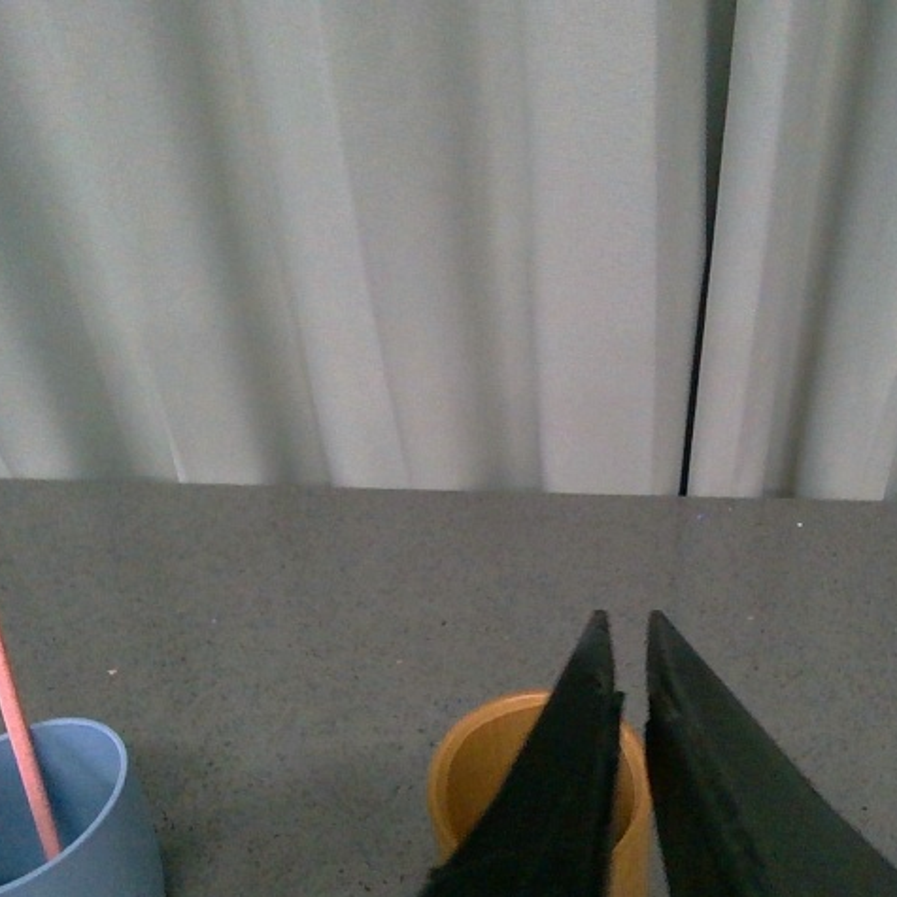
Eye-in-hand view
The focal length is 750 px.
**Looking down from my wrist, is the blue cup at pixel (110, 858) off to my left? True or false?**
True.

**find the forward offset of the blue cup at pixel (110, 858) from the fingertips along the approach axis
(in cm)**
Approximately 9.9cm.

